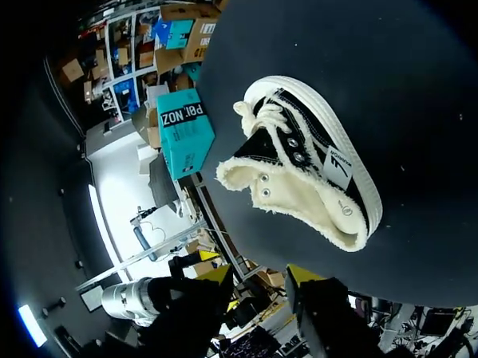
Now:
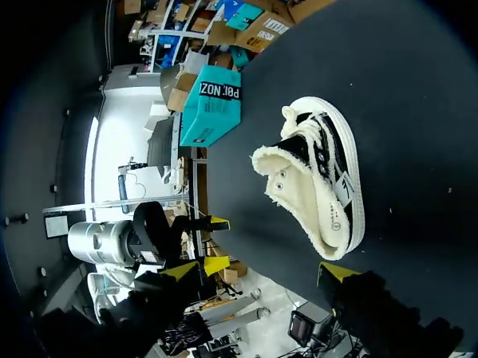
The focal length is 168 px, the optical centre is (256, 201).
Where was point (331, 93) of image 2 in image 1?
[282, 64]
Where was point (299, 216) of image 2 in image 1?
[301, 215]
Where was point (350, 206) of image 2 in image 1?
[353, 184]
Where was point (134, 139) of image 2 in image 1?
[134, 189]
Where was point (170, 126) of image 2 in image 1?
[163, 162]
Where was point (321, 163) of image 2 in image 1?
[294, 150]
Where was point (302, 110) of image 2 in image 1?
[256, 98]
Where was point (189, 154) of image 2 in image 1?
[190, 181]
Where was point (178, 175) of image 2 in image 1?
[188, 206]
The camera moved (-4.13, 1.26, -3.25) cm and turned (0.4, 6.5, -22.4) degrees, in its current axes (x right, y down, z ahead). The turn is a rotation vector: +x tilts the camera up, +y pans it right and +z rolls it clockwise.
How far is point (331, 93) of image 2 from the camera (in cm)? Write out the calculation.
In image 1: (282, 64)
Lens distortion: too large to triangulate
Depth ≈ 23.1 cm
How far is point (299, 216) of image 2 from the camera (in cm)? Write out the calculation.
In image 1: (301, 215)
Lens distortion: small
Without the rotation = (301, 215) rotated by (-0.4, -6.5, 22.4) degrees = (273, 228)
Parallax in x = 273 - 299 = -26 px
Pixels from centre = 273 - 256 = 17 px
Depth = (focal length * move right - pixels from centre * move ahead) / parallax = (168 * (-4.13) - 17 * (-3.25)) / (-26) = (-693.84 - (-55.25)) / (-26) = -638.59 / (-26) = 24.6 cm
